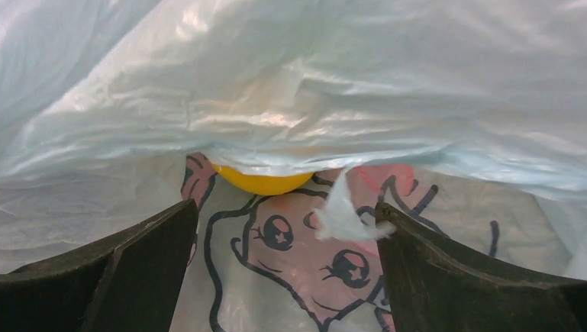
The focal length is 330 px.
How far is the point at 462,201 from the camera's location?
0.601ft

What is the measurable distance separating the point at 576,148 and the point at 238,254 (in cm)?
18.9

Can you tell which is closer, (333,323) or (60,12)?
(60,12)

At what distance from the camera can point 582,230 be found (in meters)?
0.16

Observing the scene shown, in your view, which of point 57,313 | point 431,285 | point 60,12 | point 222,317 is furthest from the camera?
point 222,317

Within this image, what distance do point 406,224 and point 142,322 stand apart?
0.294ft

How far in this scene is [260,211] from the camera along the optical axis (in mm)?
219

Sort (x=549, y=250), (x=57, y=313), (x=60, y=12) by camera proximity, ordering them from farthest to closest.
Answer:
(x=549, y=250) > (x=60, y=12) > (x=57, y=313)

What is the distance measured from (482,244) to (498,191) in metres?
0.03

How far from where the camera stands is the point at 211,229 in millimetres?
229

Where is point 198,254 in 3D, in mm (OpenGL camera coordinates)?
(-65, -61, -227)

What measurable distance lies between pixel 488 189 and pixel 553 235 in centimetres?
3.6

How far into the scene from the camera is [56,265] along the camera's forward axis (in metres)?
0.08

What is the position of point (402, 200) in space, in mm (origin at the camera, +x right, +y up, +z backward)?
(64, -20, -194)

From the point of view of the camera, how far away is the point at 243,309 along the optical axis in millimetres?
205

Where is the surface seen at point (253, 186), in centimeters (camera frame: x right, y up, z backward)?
(-2.4, -1.2, -20.0)

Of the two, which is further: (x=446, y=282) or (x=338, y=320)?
(x=338, y=320)

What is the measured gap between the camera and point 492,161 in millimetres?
151

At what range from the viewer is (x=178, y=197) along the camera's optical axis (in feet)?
0.80

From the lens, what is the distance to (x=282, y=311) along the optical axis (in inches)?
7.75

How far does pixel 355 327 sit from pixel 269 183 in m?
0.10

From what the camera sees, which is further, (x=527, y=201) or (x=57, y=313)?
(x=527, y=201)
